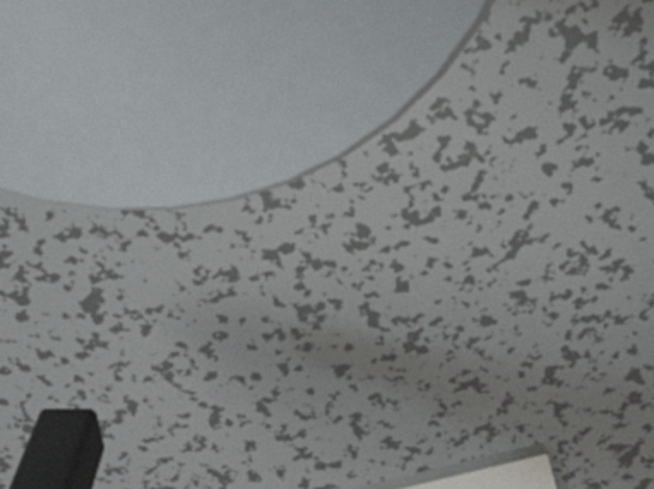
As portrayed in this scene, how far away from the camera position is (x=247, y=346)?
180 millimetres

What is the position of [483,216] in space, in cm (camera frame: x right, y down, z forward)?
(3.2, -0.6, 15.9)

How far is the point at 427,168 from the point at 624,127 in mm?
38

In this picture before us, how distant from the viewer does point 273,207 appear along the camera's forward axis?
15.6 cm

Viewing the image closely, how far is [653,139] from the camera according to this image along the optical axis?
14.9 centimetres

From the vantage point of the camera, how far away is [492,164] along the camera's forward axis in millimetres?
152

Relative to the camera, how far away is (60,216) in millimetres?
155

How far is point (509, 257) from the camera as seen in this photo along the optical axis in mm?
166

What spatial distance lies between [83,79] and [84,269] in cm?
12.1

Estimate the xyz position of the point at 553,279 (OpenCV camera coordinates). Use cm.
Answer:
(4.9, 0.8, 17.1)

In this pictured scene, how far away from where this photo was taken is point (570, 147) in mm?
150

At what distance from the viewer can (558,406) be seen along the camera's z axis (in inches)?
7.75

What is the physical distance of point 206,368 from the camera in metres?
0.184

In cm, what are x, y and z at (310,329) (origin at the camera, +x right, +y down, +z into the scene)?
(-0.4, 1.9, 17.7)
